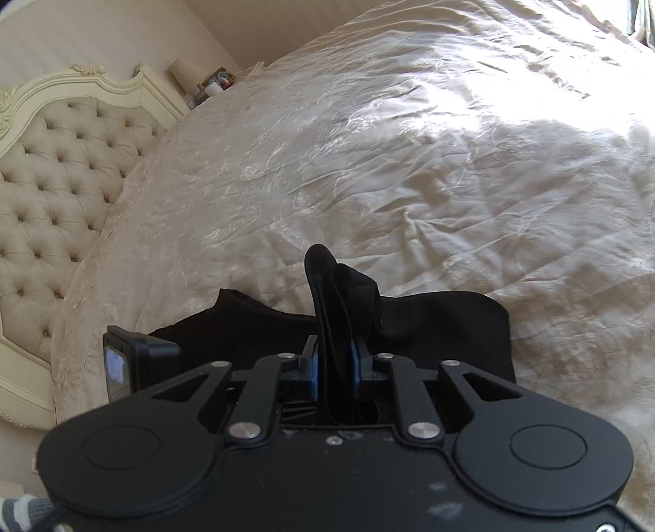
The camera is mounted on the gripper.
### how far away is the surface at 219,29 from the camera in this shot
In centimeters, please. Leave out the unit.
180.2

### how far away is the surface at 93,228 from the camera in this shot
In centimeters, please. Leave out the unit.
100.4

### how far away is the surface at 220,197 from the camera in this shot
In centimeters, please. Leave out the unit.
67.6

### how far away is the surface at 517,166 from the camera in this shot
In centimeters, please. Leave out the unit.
32.1

